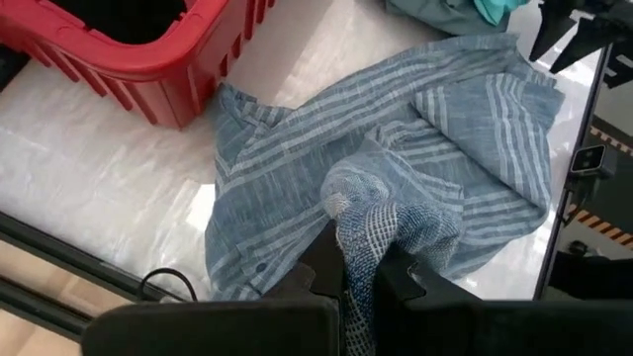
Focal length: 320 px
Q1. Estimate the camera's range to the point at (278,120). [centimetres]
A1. Its depth is about 42.1 cm.

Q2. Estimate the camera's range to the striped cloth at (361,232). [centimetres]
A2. Its depth is about 8.7 cm.

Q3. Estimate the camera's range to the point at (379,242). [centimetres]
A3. Its depth is about 8.4 cm.

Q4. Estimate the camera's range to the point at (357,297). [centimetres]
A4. Its depth is about 8.1 cm.

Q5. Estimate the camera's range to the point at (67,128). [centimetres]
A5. Its depth is about 37.5 cm.

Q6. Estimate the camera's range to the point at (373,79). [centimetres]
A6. Its depth is about 44.9 cm.

